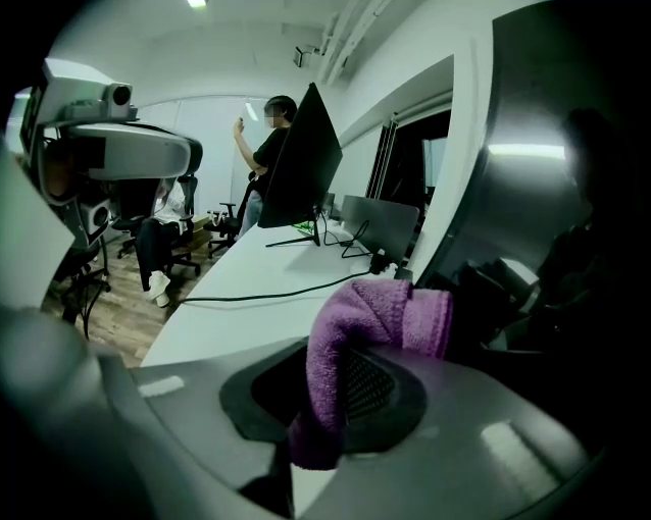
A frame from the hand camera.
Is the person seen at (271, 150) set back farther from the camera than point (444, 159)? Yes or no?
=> yes
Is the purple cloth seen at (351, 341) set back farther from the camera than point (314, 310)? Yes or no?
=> no
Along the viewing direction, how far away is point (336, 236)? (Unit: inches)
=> 35.8 inches
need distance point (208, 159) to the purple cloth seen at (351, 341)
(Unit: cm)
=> 305.1 centimetres
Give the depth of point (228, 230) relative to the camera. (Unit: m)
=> 1.793 metres
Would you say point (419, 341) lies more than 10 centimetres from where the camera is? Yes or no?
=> no
